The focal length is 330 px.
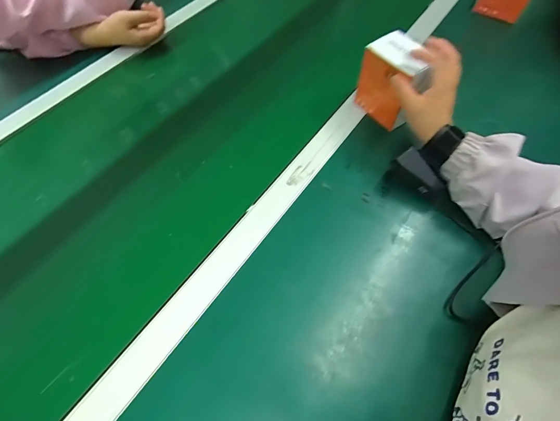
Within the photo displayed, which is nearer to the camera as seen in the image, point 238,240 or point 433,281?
point 433,281

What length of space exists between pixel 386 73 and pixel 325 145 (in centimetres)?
13.2

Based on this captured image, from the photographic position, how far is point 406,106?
0.45 metres

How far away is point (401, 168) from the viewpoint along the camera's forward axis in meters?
0.43

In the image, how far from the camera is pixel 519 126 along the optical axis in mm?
633

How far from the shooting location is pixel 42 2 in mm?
568

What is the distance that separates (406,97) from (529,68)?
0.32 meters

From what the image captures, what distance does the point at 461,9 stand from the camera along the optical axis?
0.62m

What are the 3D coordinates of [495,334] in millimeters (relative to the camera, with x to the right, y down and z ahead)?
(196, 112, 302)

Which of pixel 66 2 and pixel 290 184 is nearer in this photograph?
pixel 290 184

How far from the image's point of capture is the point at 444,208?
1.421 ft

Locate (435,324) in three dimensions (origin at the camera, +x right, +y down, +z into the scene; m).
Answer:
(0.175, 0.129, 0.374)

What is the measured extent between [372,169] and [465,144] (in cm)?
11.8

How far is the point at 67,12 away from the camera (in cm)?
59.4

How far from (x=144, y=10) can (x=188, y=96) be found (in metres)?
0.19

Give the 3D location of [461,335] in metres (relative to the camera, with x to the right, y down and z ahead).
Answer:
(0.201, 0.138, 0.366)

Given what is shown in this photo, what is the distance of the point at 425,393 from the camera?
0.36 metres

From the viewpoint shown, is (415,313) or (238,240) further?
(238,240)

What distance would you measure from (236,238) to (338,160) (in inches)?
7.35

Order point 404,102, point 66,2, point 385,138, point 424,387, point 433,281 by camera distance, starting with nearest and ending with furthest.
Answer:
1. point 424,387
2. point 433,281
3. point 404,102
4. point 385,138
5. point 66,2

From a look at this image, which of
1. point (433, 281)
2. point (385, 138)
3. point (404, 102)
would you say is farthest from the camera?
point (385, 138)

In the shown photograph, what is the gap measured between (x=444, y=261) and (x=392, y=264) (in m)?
0.07

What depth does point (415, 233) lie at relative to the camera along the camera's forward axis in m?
0.43
